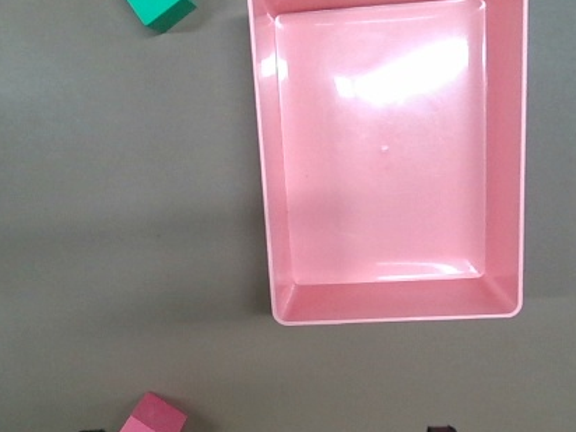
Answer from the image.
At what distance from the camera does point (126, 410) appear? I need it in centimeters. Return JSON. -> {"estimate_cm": 69.1}
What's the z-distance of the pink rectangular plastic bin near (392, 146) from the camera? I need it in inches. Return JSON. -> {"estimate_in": 23.4}
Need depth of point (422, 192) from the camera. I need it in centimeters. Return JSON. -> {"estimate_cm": 59.9}
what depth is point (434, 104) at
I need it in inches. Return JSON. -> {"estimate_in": 22.9}
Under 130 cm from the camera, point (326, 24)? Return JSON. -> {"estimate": true}
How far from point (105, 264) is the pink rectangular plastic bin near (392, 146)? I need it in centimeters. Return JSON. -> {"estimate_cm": 36.6}
